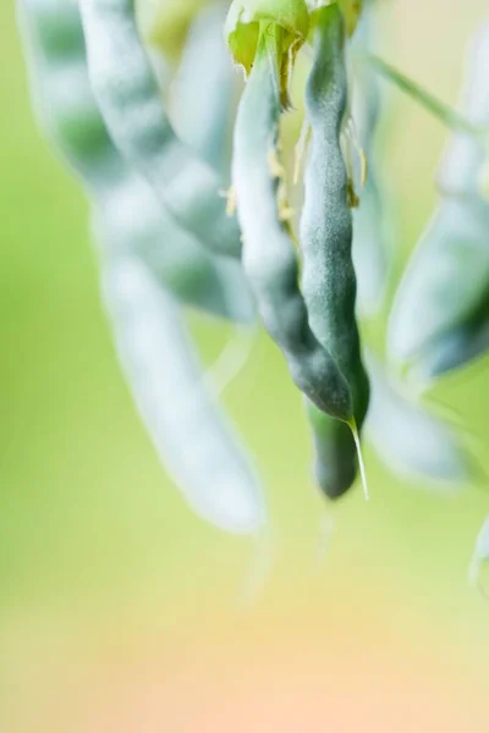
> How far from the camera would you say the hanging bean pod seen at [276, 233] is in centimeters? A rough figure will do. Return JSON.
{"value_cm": 14}
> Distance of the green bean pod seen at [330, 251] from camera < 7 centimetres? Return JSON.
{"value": false}
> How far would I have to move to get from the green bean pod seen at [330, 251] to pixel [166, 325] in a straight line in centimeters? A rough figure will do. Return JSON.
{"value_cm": 6}
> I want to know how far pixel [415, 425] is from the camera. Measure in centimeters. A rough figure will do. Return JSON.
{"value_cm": 19}
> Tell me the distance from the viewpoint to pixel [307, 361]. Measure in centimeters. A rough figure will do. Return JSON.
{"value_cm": 14}
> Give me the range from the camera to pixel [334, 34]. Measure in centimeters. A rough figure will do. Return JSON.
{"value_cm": 15}
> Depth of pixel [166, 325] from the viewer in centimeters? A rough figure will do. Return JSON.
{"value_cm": 20}
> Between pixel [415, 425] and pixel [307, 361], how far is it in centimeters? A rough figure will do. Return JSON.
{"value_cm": 5}
